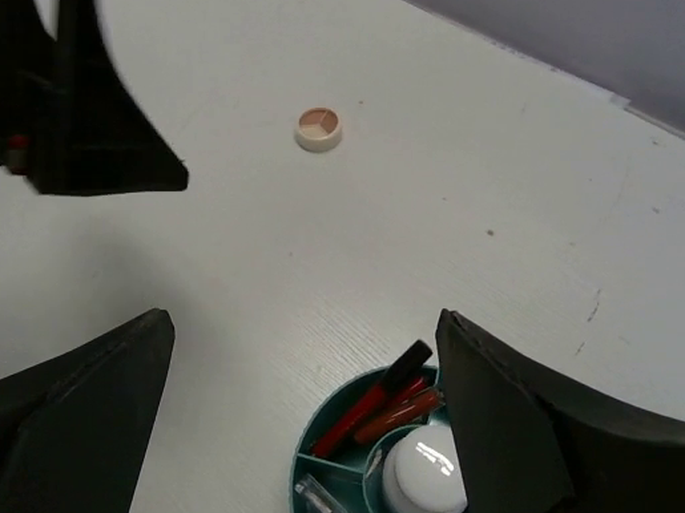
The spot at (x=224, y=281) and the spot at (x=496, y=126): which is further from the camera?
spot at (x=496, y=126)
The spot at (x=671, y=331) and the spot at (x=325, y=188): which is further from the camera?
spot at (x=325, y=188)
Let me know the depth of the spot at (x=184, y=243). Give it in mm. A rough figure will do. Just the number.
498
